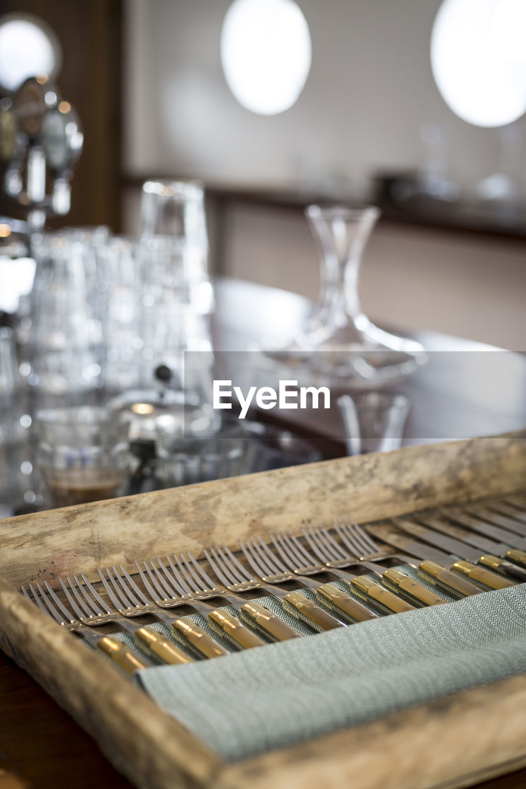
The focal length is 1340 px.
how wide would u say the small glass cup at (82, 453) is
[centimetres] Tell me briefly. About 8.0 centimeters across.
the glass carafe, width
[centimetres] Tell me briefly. Around 21.4 centimeters across.
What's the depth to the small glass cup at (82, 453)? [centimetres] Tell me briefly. Looks like 111.8 centimeters.
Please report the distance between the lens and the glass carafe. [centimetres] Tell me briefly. About 163.7 centimeters from the camera.
